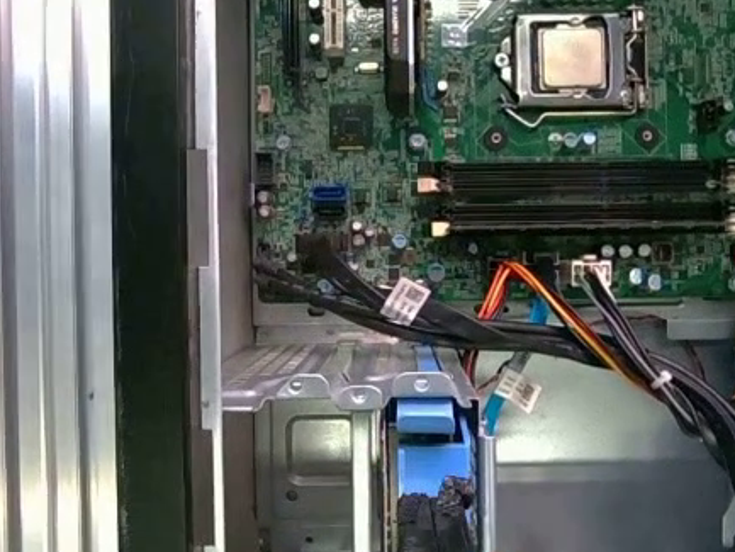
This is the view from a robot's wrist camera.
<question>Is the spot at pixel (226, 391) or is the spot at pixel (725, 381) the farther one from the camera?</question>
<answer>the spot at pixel (725, 381)</answer>
<question>Judging from the image, how far is the spot at pixel (725, 381) from the spot at pixel (85, 231)? Give it in millimetres.</question>
<answer>342 millimetres</answer>
<question>Q: distance between the spot at pixel (564, 26) and the spot at pixel (370, 299)? Give it in millimetres.</question>
<answer>170 millimetres</answer>
<question>What's the distance from my viewpoint to the spot at pixel (141, 488)? Give it in millimetres.</question>
<answer>180 millimetres</answer>
<question>Check if the spot at pixel (97, 464) is closer to camera than the spot at pixel (370, 299). Yes or no?</question>
<answer>no</answer>
